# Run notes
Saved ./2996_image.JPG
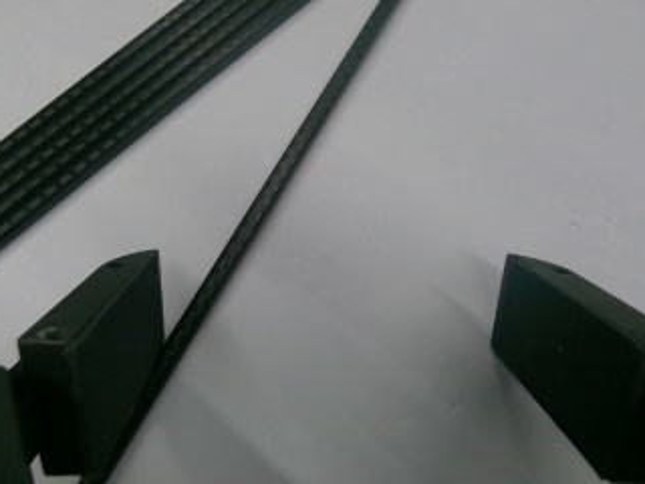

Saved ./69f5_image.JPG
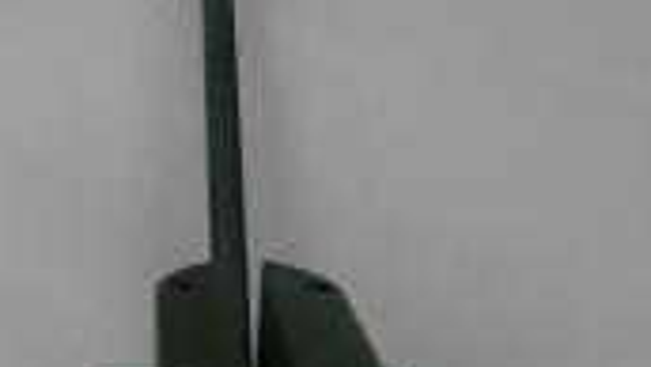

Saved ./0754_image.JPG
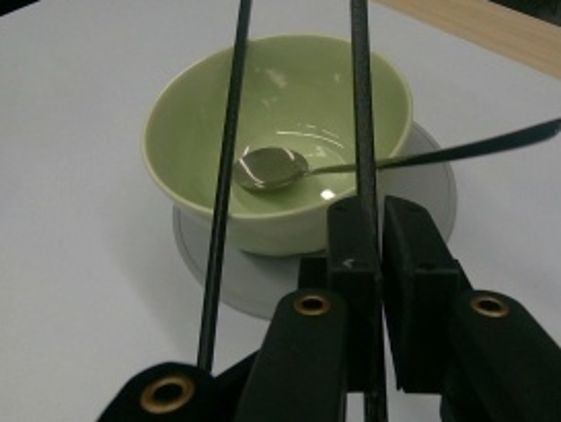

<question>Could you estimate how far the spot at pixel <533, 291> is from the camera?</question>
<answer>8.0 in</answer>
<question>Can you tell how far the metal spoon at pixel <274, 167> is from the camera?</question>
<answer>9.9 in</answer>
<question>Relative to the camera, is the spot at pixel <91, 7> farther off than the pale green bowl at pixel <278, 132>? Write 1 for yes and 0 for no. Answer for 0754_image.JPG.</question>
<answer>1</answer>
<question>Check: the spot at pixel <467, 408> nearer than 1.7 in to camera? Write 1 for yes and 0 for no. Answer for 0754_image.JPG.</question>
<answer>0</answer>
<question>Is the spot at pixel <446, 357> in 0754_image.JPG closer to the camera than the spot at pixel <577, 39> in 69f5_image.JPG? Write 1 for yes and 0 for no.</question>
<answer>1</answer>
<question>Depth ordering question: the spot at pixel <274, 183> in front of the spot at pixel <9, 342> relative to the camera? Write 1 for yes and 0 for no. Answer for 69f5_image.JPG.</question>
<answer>0</answer>
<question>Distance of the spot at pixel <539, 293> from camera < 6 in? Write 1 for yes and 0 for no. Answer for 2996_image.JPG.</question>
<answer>1</answer>
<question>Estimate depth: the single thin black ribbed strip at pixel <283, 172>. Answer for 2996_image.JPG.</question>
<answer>4.9 in</answer>
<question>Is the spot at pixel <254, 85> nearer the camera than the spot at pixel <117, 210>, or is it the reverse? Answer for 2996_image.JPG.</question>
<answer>the spot at pixel <117, 210></answer>
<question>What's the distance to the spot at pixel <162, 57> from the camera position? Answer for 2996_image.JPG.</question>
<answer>5.3 in</answer>
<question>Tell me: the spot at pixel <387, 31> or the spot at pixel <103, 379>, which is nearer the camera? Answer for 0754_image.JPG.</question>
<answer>the spot at pixel <103, 379></answer>
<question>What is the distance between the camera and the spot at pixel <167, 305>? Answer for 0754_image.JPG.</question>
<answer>9.2 in</answer>
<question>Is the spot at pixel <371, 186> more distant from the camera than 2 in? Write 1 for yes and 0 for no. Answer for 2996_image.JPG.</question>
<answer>1</answer>
